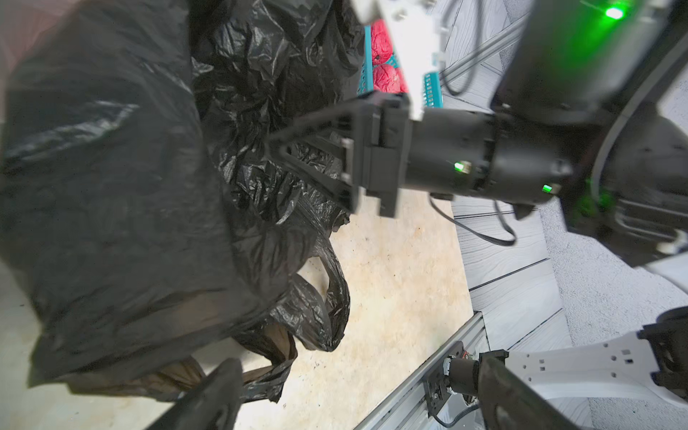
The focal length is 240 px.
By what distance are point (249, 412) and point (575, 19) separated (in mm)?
341

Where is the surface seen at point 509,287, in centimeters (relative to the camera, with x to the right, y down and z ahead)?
(49.6, 20.3, 70.3)

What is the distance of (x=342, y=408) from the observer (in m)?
0.310

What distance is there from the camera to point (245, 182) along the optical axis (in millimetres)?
235

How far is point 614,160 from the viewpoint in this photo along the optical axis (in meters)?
0.123

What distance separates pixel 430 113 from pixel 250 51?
132mm

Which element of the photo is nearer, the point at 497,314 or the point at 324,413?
the point at 324,413

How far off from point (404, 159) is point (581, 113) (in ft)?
0.284

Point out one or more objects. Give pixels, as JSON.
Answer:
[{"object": "black plastic bag", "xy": [110, 187]}]

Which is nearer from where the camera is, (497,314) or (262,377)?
(262,377)

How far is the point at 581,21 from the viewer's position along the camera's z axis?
98 mm

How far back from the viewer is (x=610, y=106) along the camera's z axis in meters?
0.116

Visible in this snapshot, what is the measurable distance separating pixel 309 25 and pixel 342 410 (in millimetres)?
393

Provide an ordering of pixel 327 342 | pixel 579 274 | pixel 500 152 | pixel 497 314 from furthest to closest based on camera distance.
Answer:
pixel 497 314, pixel 579 274, pixel 327 342, pixel 500 152

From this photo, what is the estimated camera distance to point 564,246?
612 mm

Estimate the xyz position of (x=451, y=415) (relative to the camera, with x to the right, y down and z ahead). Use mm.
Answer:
(226, 393, 484)

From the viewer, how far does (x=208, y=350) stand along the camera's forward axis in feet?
0.719

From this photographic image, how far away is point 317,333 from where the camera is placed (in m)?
0.255
